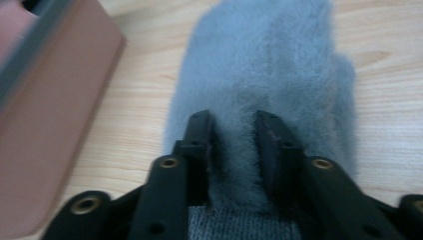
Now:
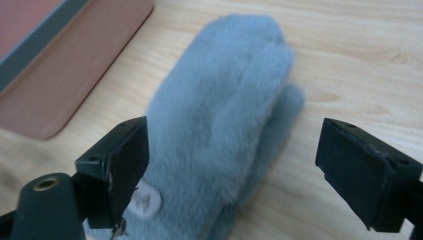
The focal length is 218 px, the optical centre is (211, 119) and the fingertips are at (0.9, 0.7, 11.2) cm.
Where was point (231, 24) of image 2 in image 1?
[232, 6]
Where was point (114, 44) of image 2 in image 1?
[91, 87]
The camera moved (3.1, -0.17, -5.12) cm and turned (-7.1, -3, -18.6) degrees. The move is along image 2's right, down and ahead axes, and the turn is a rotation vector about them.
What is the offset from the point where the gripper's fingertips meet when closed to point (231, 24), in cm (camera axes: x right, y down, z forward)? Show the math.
Same point in image 1: (232, 6)
Lens distortion: small
Corrected for the turn = (232, 6) rotated by (7.1, 3, 18.6) degrees = (288, -16)
Disparity in x = 288 - 231 = 57 px
Pixels from centre = 288 - 211 = 77 px
Depth = (focal length * move right - pixels from centre * move ahead) / disparity = (218 * 3.1 - 77 * (-5.12)) / 57 = (675.8 - (-394.24)) / 57 = 1070.04 / 57 = 18.8 cm
Right of the camera = (x - centre x) * depth / focal length = (231 - 211) * 18.8 / 218 = 1.7 cm
Down from the camera = (y - centre y) * depth / focal length = (24 - 119) * 18.8 / 218 = -8.2 cm
From the fingertips = (right, down, depth) - fingertips = (1.7, -8.2, 18.8) - (0.9, 0.7, 11.2) = (0.8, -8.9, 7.6) cm
Between the fingers? no
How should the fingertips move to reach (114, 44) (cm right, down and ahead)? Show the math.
Same point in image 1: (91, 87)
Lens distortion: small
Corrected for the turn = (91, 87) rotated by (7.1, 3, 18.6) degrees = (122, 25)
Disparity in y = 25 - 44 = -19 px
Pixels from centre = 25 - 119 = -94 px
Depth = (focal length * move down - pixels from centre * move ahead) / disparity = (218 * (-0.17) - (-94) * (-5.12)) / (-19) = (-37.06 - 481.28) / (-19) = -518.34 / (-19) = 27.3 cm
Right of the camera: about -12.3 cm
Down from the camera: about -9.5 cm
From the fingertips = (right, down, depth) - fingertips = (-12.3, -9.5, 27.3) - (0.9, 0.7, 11.2) = (-13.2, -10.2, 16.1) cm
Between the fingers? no
